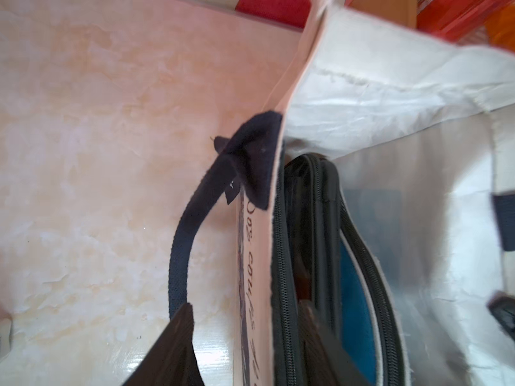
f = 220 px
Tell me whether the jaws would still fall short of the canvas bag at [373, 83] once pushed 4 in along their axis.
no
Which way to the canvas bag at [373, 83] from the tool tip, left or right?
right
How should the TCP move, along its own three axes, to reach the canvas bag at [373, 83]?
right: 2.7 in, up: 3.3 in, forward: 2.4 in
